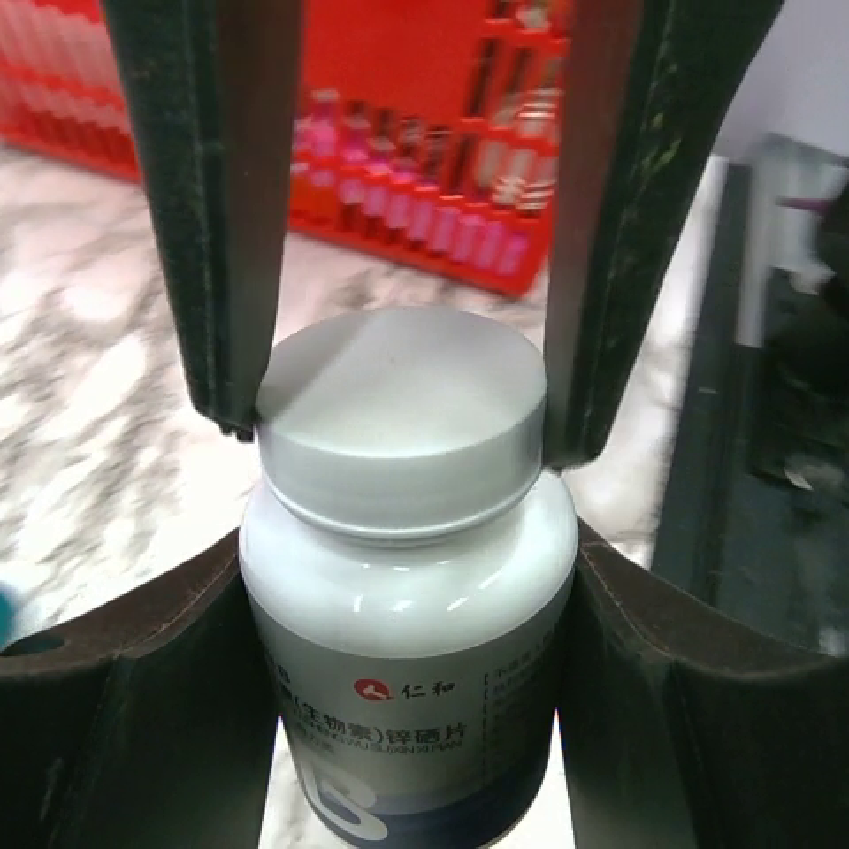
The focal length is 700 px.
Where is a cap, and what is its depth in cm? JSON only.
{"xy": [402, 381], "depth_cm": 8.6}
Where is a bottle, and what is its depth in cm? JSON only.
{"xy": [407, 708], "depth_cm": 9.1}
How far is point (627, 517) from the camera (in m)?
0.363
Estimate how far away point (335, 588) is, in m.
0.085
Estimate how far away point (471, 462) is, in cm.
7.7
